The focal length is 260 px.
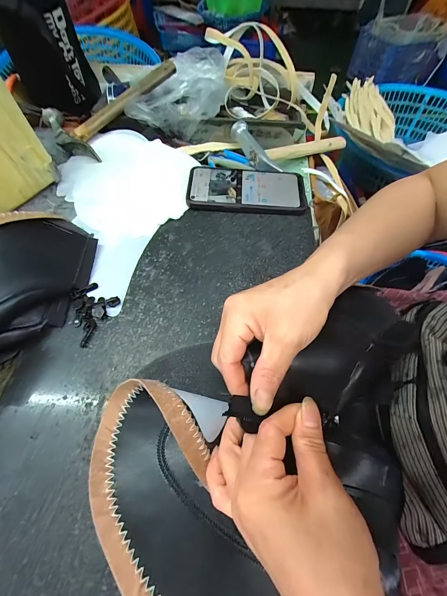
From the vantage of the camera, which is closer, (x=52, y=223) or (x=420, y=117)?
(x=52, y=223)

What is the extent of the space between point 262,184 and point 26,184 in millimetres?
316

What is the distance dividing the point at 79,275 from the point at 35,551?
233 mm

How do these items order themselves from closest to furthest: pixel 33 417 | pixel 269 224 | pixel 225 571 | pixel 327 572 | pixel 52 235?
pixel 327 572 → pixel 225 571 → pixel 33 417 → pixel 52 235 → pixel 269 224

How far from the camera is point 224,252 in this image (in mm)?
332

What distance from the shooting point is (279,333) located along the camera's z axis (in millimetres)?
179

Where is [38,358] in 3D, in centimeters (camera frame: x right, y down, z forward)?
(-18.1, 5.9, 25.7)

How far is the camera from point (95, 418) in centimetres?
23.1

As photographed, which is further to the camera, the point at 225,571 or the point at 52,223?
the point at 52,223

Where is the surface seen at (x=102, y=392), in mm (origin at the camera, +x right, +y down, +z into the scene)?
(-112, 87, 243)

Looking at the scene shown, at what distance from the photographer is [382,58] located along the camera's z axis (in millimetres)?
1535

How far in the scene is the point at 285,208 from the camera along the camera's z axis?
361mm

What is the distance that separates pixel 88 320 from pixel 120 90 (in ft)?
1.359

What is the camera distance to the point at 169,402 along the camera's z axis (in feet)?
0.624

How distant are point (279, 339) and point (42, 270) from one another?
250 millimetres

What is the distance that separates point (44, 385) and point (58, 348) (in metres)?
0.036

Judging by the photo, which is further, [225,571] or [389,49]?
[389,49]

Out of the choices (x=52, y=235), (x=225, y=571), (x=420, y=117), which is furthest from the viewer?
(x=420, y=117)

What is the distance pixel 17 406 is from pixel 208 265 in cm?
23.0

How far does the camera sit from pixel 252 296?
18.7cm

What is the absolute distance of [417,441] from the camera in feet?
0.913

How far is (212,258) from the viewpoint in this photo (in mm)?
325

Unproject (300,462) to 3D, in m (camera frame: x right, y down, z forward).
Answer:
(0.045, 0.097, 0.156)
